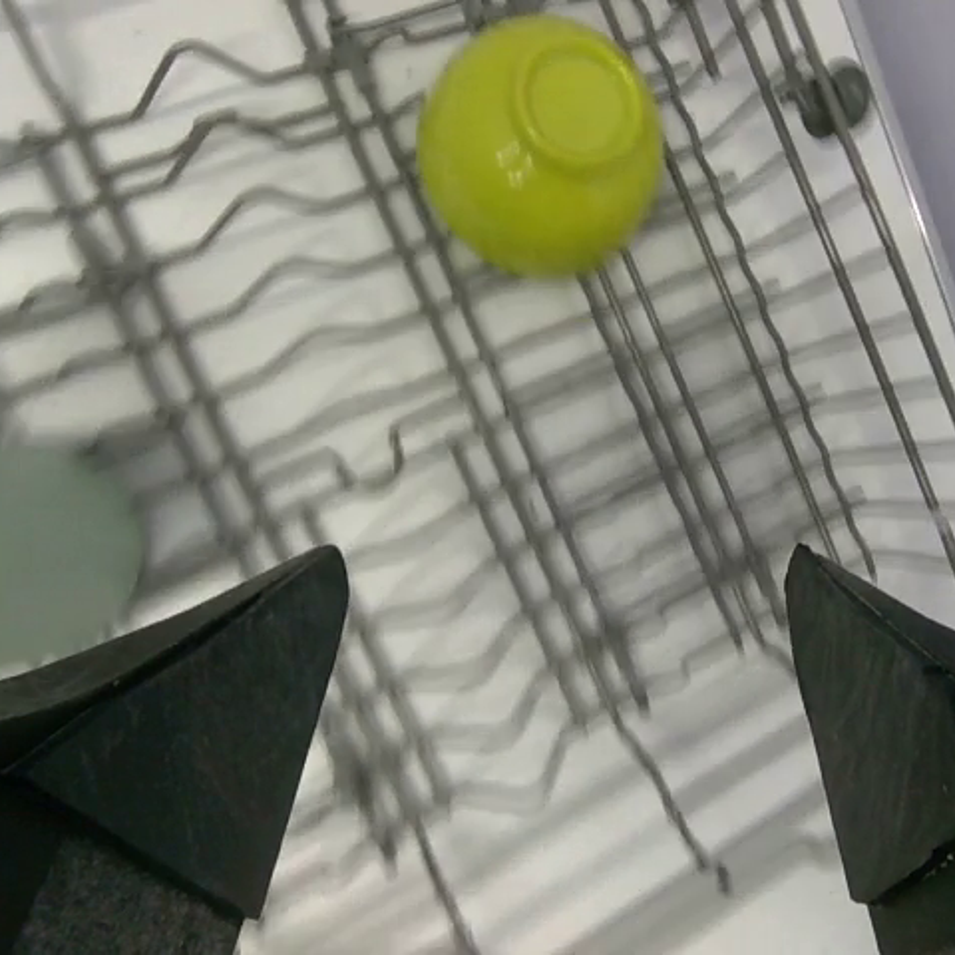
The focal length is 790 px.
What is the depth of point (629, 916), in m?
0.379
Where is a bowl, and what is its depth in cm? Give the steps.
Pixel: (542, 140)
Edges: (449, 63), (636, 230)
Span in the image = √((636 - 449)² + (230 - 63)²) = 251 px
Actual span ≈ 9.7 cm
Distance = focal length · actual span / span in the image = 790 · 9.7 / 251 = 30.5 cm
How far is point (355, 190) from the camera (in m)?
0.335
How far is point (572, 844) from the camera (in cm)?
36.8
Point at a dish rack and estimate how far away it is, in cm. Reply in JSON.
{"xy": [205, 289], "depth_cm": 31.6}
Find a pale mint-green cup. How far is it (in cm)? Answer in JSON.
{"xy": [38, 536], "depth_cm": 22.7}
